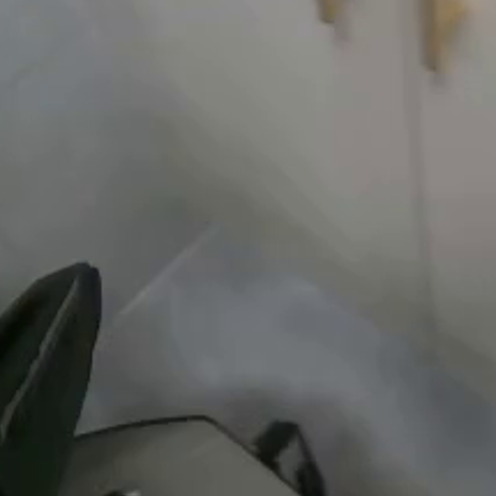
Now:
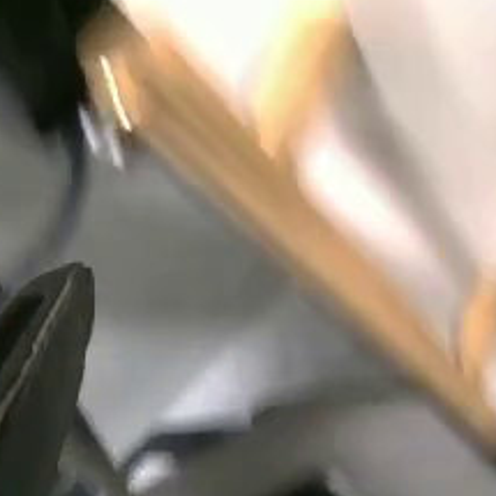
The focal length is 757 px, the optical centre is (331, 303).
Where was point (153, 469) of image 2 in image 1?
out of view
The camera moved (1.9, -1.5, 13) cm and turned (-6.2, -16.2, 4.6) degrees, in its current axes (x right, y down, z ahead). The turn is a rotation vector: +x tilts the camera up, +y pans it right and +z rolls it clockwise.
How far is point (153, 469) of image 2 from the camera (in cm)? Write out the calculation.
Match in image 1: out of view, so can't triangulate
Estimated depth ≈ 70.3 cm
